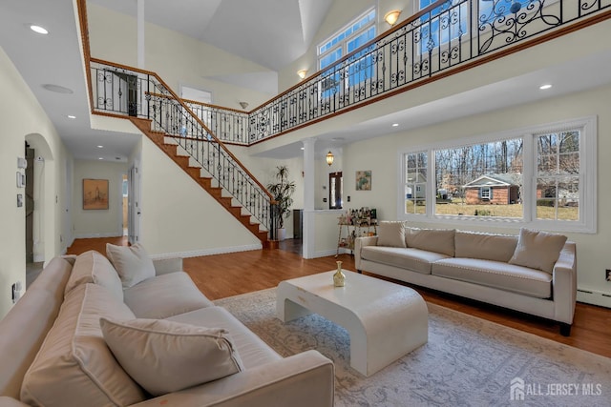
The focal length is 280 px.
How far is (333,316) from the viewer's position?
2.27 meters

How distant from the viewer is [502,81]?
3.02 m

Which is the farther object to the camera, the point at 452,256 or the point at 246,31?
the point at 246,31

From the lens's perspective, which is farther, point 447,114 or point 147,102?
point 147,102

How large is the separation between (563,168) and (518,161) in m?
0.51

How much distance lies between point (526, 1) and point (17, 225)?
22.5 feet

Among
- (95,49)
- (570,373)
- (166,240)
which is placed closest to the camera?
(570,373)

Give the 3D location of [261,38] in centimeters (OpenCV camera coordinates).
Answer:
(-123, -458, 786)

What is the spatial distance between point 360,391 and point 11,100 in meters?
3.94

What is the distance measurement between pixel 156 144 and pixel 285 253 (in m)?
3.50

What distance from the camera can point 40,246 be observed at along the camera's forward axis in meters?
5.27

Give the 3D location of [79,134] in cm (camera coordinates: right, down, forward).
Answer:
(-433, -132, 543)

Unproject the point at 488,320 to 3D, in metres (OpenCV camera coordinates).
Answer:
(1.87, 1.20, 2.89)

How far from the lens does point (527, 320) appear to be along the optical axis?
2906 millimetres

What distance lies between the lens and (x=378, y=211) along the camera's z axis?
19.2 feet

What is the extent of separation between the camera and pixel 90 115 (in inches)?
173

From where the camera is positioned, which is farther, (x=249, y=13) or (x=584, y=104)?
(x=249, y=13)

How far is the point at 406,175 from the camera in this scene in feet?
17.9

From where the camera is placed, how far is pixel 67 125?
4.76m

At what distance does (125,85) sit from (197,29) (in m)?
2.51

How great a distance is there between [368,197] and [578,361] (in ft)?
13.8

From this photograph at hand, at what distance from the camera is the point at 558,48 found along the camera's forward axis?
2625 millimetres

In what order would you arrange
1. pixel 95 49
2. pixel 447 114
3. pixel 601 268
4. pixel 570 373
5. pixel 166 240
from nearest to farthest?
pixel 570 373 → pixel 601 268 → pixel 447 114 → pixel 166 240 → pixel 95 49
